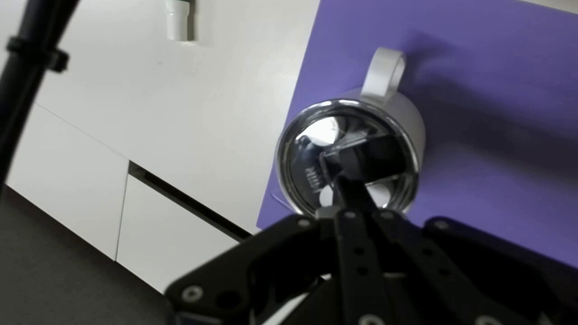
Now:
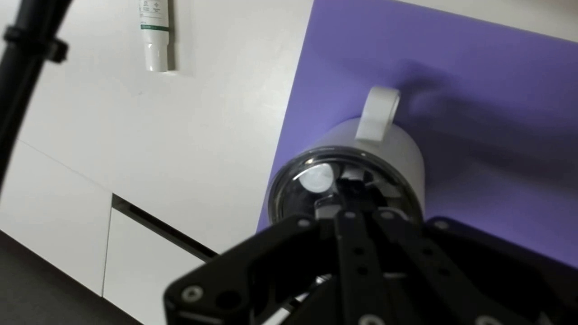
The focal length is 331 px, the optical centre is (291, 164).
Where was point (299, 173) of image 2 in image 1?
[307, 125]
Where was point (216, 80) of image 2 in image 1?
[233, 50]
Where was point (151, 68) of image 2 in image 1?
[171, 37]
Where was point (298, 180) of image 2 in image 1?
[305, 133]
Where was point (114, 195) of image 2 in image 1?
[130, 162]
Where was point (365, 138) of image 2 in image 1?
[370, 92]
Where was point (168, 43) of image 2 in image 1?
[188, 13]
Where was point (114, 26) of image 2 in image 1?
out of view
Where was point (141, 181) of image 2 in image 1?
[157, 148]
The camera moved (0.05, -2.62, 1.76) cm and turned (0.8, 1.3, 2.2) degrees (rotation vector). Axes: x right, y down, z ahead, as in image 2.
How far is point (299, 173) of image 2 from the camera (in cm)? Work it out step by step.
Match in image 1: (307, 125)
Lens distortion: small
Without the rotation = (307, 125) rotated by (-0.8, -1.3, -2.2) degrees = (298, 129)
Parallax in y = 129 − 173 = -44 px
Pixels from centre = 129 − 164 = -35 px
Depth = (focal length × move down − pixels from centre × move ahead) / parallax = (331 × (-2.62) − (-35) × 1.76) / (-44) = (-867.22 − (-61.6)) / (-44) = -805.62 / (-44) = 18.3 cm
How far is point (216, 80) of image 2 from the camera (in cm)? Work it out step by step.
Match in image 1: (233, 50)
Lens distortion: small
Without the rotation = (233, 50) rotated by (-0.8, -1.3, -2.2) degrees = (221, 57)
Parallax in y = 57 − 80 = -23 px
Pixels from centre = 57 − 164 = -107 px
Depth = (focal length × move down − pixels from centre × move ahead) / parallax = (331 × (-2.62) − (-107) × 1.76) / (-23) = (-867.22 − (-188.32)) / (-23) = -678.9 / (-23) = 29.5 cm
